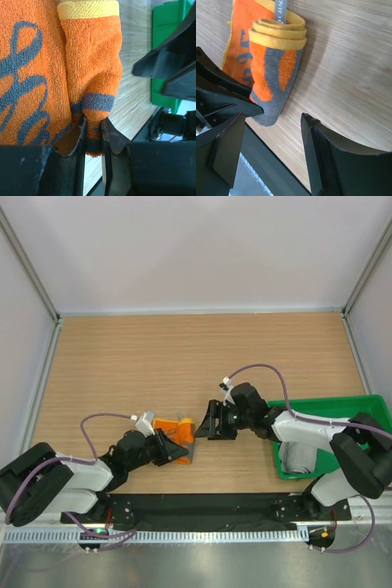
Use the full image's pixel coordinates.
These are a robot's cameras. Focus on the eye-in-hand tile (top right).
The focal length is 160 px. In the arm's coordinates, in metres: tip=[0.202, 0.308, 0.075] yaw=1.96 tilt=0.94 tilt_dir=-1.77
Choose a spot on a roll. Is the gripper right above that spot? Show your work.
Roll: at (276, 69)
Where the gripper would land: (310, 100)
Offset right in the picture ≈ -0.019 m
Offset up in the picture ≈ 0.038 m
Picture right, in the arm's axes = (cos(yaw), sin(yaw)) = (cos(1.96), sin(1.96)) = (-0.379, 0.925)
Picture up, in the arm's axes = (-sin(yaw), cos(yaw)) = (-0.925, -0.379)
Move = offset right · picture right + offset up · picture up = -0.019 · (-0.379, 0.925) + 0.038 · (-0.925, -0.379) = (-0.028, -0.032) m
Goal = tip + move = (0.202, 0.308) + (-0.028, -0.032) = (0.174, 0.276) m
Distance to move = √((-0.028)² + (-0.032)²) = 0.043 m
Lined up (within 0.02 m)? 0.043 ≥ 0.02, so no
